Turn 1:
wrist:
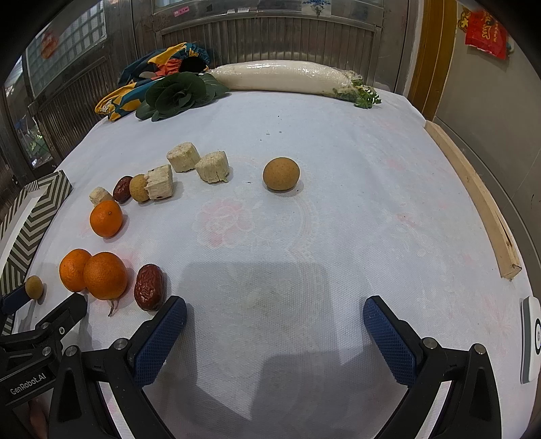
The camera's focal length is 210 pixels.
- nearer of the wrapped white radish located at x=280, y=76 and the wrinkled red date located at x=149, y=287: the wrinkled red date
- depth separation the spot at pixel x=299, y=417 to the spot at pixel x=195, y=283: 0.04 m
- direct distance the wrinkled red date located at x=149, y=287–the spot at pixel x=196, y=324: 0.03 m
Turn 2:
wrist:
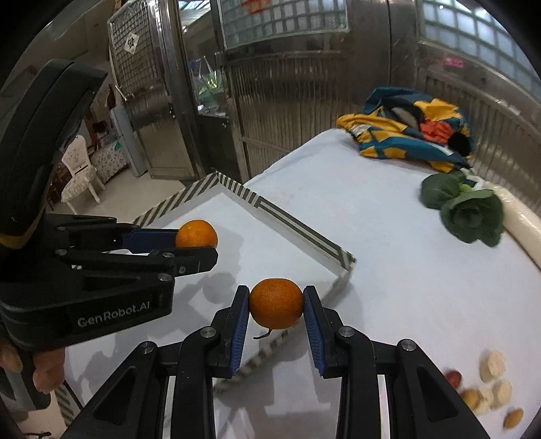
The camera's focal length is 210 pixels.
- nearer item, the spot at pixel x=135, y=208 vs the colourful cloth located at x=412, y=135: the colourful cloth located at x=412, y=135
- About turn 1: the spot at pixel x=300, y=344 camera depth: 0.10 m
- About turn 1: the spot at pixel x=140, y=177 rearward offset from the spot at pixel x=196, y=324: 0.04 m
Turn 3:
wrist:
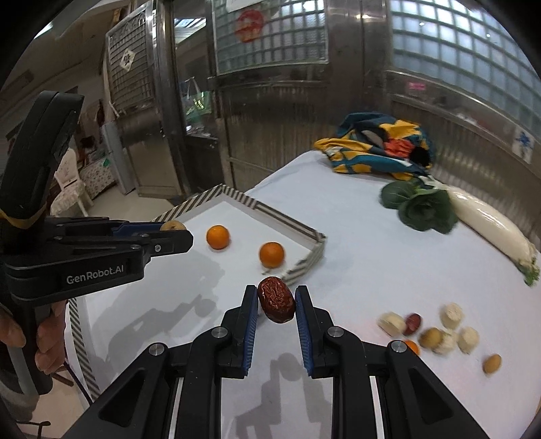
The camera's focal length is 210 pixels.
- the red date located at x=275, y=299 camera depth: 0.11 m
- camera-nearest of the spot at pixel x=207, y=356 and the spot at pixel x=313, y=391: the spot at pixel x=207, y=356
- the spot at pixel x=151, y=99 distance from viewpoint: 1.27 m
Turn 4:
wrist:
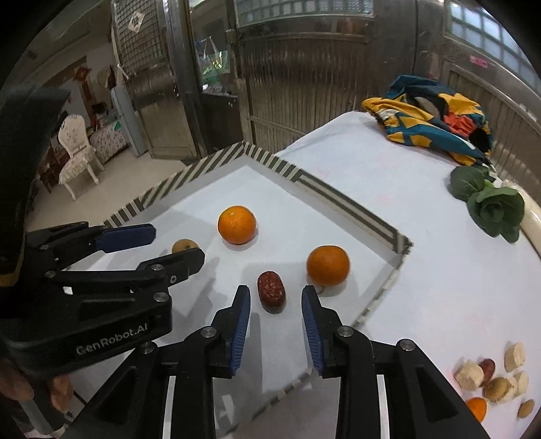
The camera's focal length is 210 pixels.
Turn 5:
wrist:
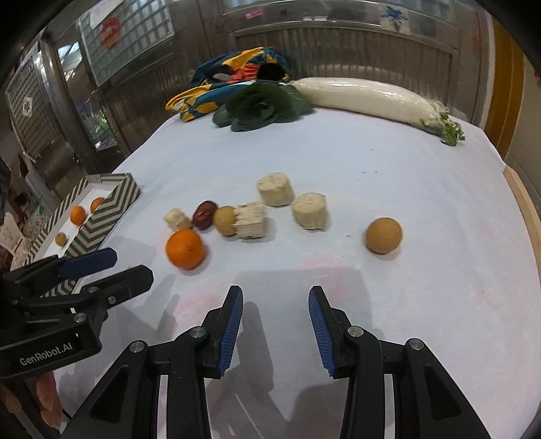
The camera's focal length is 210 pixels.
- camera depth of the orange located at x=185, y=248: 0.15 m
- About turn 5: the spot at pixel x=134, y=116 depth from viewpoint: 0.72 m
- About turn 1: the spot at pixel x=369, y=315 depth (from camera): 0.10 m
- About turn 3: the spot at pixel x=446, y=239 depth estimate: 0.28 m
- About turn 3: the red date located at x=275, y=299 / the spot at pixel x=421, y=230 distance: 0.32 m
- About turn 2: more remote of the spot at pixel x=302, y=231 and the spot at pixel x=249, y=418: the spot at pixel x=302, y=231
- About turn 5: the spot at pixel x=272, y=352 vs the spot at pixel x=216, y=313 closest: the spot at pixel x=216, y=313
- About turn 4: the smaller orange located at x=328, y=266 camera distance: 0.14 m
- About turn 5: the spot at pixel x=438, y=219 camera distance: 0.15 m
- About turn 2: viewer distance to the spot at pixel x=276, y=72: 0.60 m
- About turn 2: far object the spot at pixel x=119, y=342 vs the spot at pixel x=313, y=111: the spot at pixel x=313, y=111
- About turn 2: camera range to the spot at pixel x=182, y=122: 1.47 m
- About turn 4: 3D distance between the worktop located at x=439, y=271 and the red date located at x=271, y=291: 0.17 m
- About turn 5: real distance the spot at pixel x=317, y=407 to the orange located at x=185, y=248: 0.14 m
